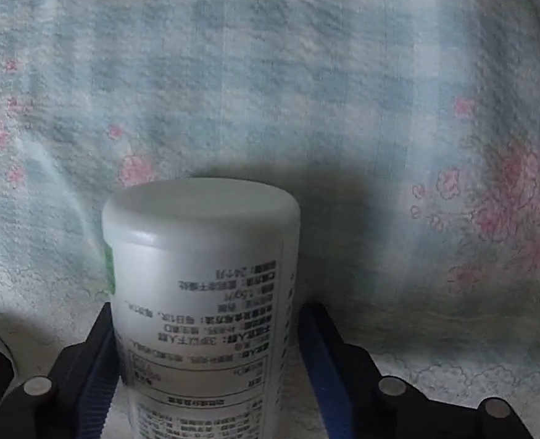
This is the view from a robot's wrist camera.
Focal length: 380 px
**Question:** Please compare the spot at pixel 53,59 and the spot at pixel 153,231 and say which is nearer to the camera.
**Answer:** spot at pixel 153,231

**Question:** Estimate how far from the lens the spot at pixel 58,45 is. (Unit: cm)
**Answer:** 10.6

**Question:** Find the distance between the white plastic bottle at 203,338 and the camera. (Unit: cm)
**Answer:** 8.1

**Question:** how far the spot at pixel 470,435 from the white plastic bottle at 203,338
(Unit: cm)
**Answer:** 6.7

